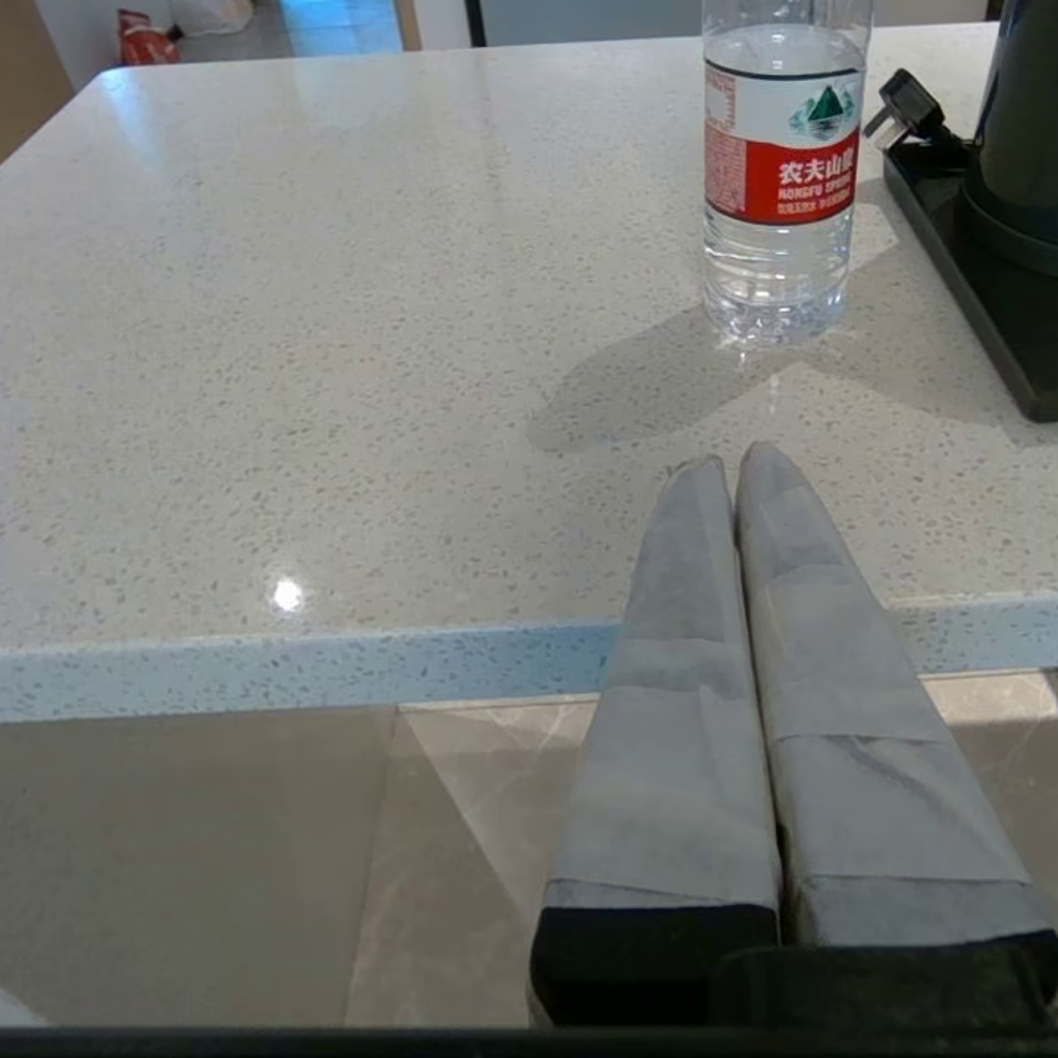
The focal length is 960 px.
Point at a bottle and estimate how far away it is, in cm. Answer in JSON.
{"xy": [782, 46], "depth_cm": 34.7}
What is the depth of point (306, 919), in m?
0.983
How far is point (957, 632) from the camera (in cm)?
32.9
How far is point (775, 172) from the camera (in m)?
0.375
